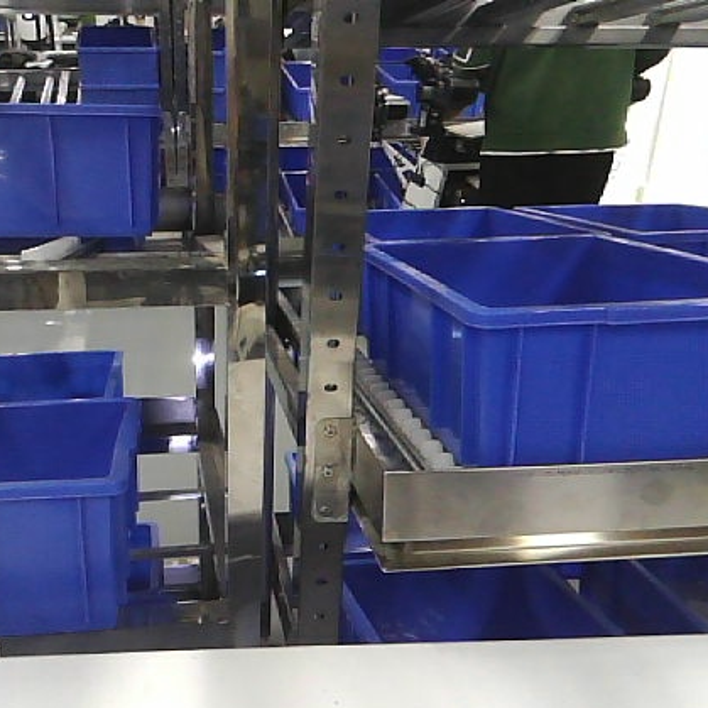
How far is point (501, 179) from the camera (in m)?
2.74
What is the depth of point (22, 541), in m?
0.86
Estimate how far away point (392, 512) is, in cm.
75.8
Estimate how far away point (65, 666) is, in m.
0.78
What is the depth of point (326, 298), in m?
0.81
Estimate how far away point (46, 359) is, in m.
1.60
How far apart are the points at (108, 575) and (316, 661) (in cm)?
24.0
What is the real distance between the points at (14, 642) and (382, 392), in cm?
62.2
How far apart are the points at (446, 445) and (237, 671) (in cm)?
31.0
